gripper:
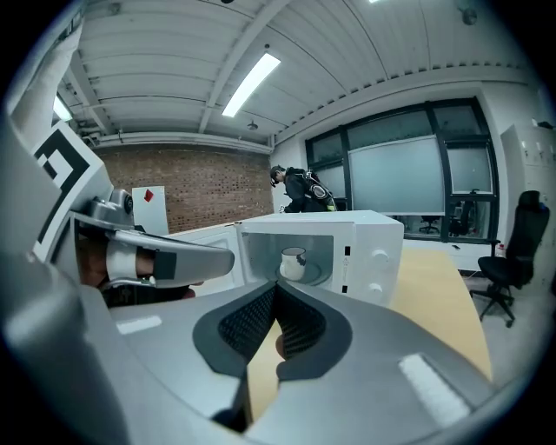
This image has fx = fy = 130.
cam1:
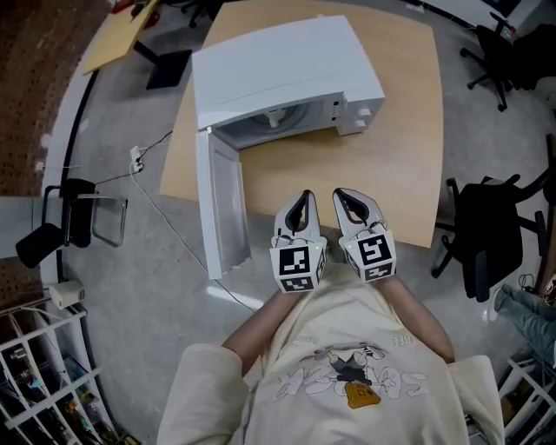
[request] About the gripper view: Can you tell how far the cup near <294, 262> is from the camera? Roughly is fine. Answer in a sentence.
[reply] Looking through the camera, the cup near <294, 262> is about 0.4 m away.
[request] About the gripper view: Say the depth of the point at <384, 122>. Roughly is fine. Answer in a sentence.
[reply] Seen from the camera, the point at <384, 122> lies at a depth of 1.6 m.
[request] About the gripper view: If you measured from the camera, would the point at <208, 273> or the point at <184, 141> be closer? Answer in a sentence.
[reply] When the point at <208, 273> and the point at <184, 141> are compared by distance to the camera, the closer is the point at <208, 273>.
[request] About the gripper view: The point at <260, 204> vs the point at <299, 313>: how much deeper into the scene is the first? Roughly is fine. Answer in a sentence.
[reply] The difference in camera distance, the point at <260, 204> minus the point at <299, 313>, is 3.4 m.
